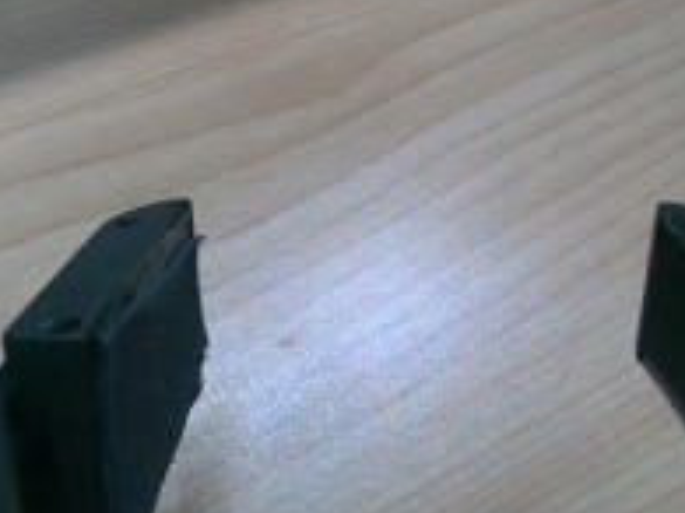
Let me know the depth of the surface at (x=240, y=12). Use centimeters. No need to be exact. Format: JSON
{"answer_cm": 18}
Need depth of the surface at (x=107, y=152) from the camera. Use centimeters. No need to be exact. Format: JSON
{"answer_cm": 16}
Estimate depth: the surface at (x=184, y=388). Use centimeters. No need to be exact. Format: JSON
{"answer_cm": 10}
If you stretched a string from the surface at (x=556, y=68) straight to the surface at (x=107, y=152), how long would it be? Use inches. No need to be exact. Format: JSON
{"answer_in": 4}
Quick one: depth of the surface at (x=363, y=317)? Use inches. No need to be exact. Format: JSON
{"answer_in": 6}
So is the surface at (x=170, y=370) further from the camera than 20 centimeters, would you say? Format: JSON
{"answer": false}
